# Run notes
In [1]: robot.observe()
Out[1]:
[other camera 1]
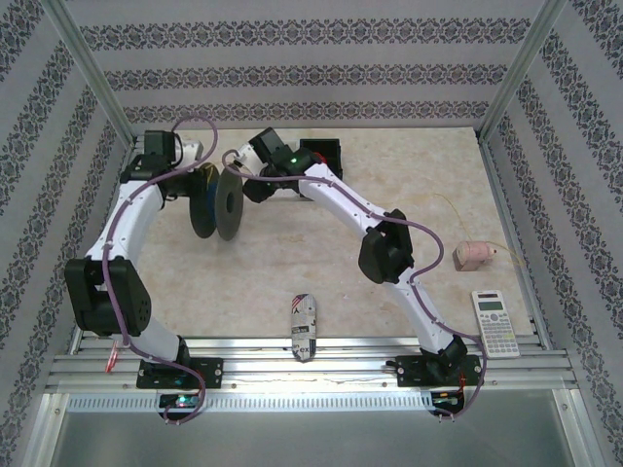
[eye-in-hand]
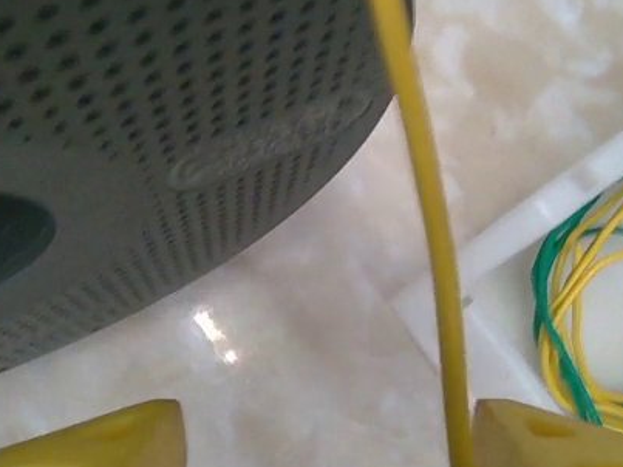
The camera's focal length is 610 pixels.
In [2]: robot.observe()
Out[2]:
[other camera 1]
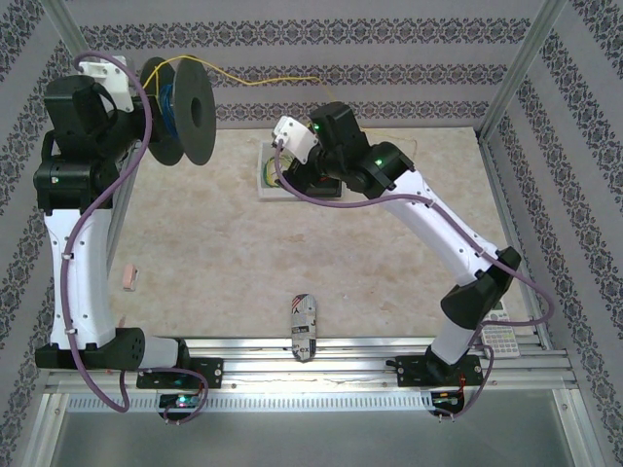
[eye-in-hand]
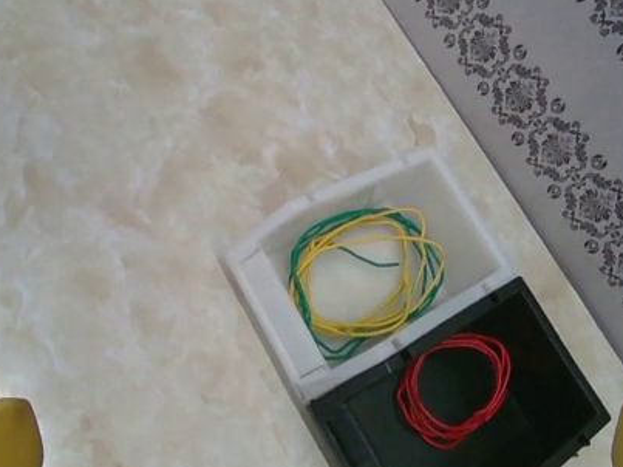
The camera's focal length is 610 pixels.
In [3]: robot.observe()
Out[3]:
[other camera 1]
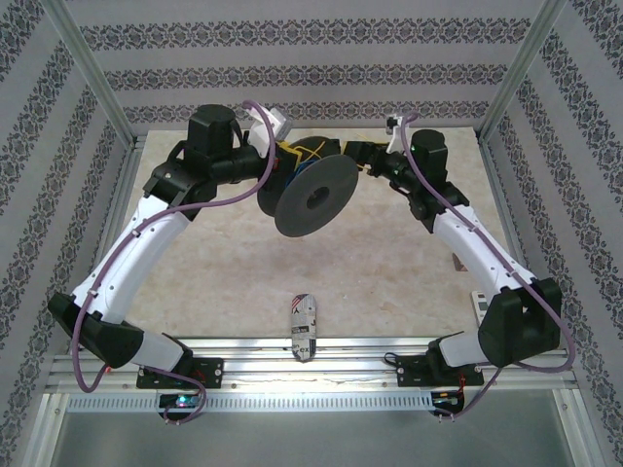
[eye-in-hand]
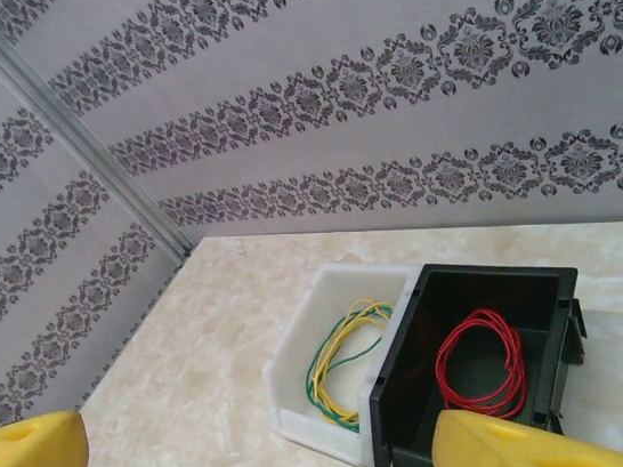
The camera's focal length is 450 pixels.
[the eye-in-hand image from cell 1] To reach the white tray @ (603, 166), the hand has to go right.
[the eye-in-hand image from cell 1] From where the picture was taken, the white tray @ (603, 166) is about 17 cm away.
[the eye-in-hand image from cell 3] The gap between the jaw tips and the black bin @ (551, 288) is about 34 cm.
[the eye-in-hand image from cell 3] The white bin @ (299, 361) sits 38 cm from the gripper's fingertips.
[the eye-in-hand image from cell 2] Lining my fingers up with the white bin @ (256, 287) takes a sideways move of 5 cm to the left.
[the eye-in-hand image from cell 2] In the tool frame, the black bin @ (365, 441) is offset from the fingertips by 3 cm to the right, 24 cm down and 22 cm forward.
